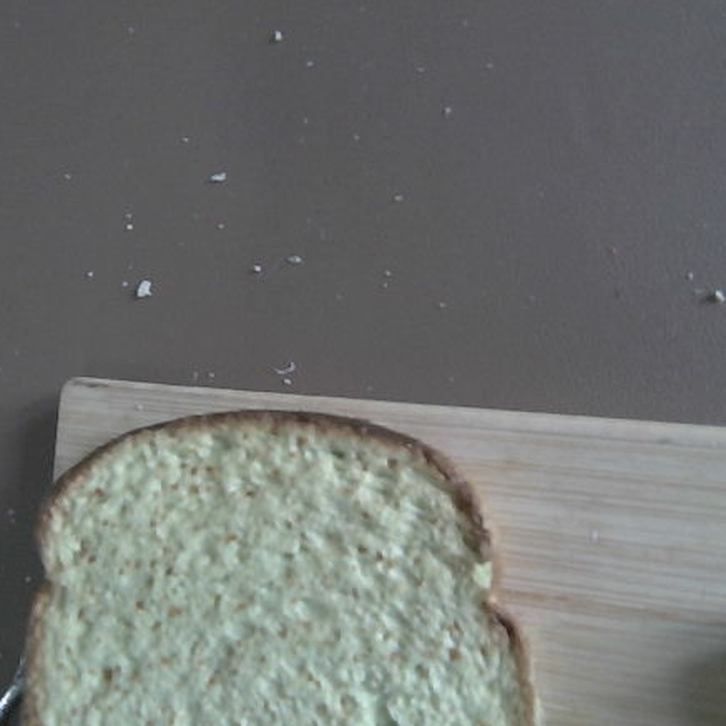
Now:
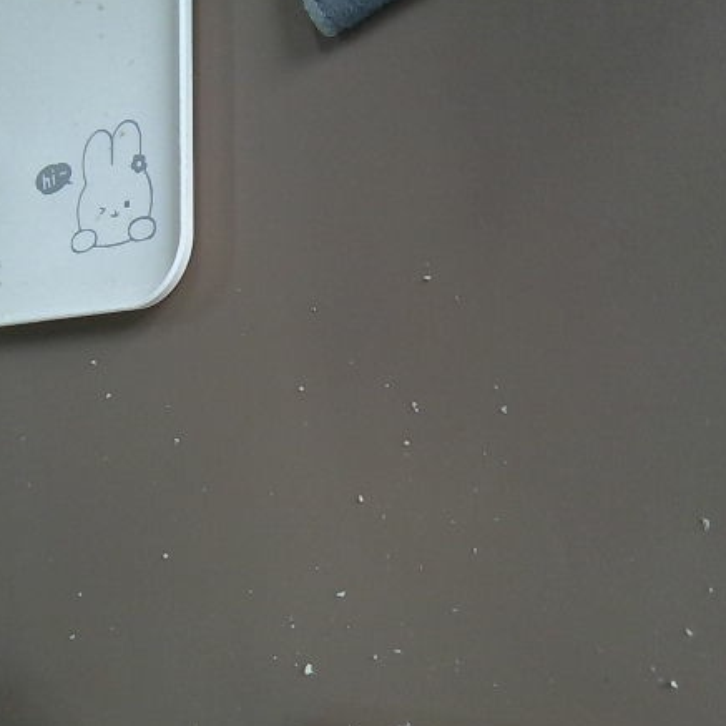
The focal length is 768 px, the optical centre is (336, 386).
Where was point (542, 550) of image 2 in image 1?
[550, 113]
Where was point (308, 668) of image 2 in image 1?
[143, 287]
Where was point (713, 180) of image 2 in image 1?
out of view
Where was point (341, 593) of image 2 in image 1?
[220, 178]
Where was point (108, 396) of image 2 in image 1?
out of view
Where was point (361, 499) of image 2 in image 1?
[279, 39]
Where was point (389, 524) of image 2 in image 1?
[318, 75]
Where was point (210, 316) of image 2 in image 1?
out of view
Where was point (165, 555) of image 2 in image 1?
out of view
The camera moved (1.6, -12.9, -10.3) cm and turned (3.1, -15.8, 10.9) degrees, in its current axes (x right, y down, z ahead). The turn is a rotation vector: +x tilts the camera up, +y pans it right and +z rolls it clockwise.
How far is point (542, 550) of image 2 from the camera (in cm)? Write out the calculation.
In image 1: (550, 113)
Lens distortion: small
Corrected for the turn = (550, 113) rotated by (-3.1, 15.8, -10.9) degrees = (735, 71)
Shift in y = 71 - 550 = -479 px
Pixels from centre = 71 - 386 = -315 px
Depth = (focal length * move down - pixels from centre * move ahead) / shift = (768 * (-12.9) - (-315) * (-10.3)) / (-479) = (-9907.2 - 3244.5) / (-479) = -13151.7 / (-479) = 27.5 cm
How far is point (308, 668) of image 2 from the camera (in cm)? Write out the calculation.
In image 1: (143, 287)
Lens distortion: small
Corrected for the turn = (143, 287) rotated by (-3.1, 15.8, -10.9) degrees = (347, 349)
Shift in y = 349 - 668 = -319 px
Pixels from centre = 349 - 386 = -37 px
Depth = (focal length * move down - pixels from centre * move ahead) / shift = (768 * (-12.9) - (-37) * (-10.3)) / (-319) = (-9907.2 - 381.1) / (-319) = -10288.3 / (-319) = 32.3 cm
